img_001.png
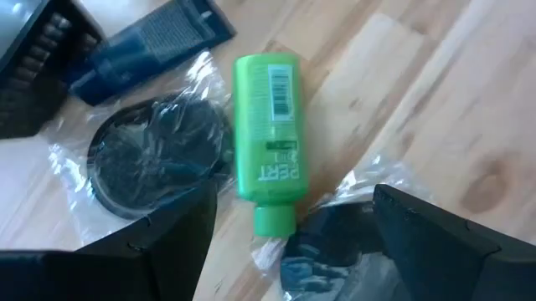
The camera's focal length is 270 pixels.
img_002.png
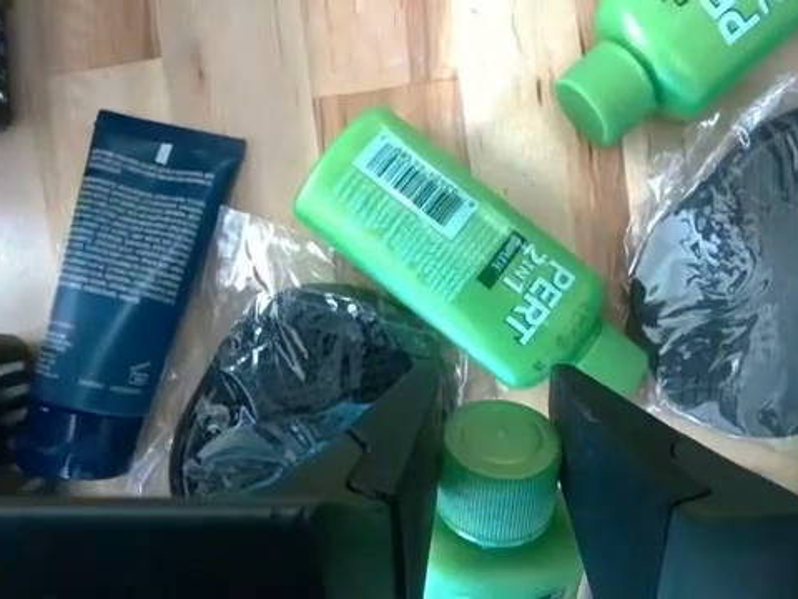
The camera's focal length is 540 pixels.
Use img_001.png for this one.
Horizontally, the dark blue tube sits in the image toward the left.
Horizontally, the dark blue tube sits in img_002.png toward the left.
